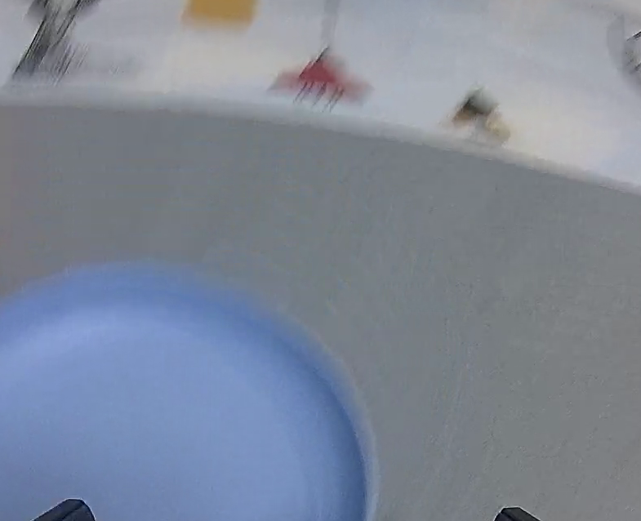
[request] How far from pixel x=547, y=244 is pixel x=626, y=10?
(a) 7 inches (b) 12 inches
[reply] b
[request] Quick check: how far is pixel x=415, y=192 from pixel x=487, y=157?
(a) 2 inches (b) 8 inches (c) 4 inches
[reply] c
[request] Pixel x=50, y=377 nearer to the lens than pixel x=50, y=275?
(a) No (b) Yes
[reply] b
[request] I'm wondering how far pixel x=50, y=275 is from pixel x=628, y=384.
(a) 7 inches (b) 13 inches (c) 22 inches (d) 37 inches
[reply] b
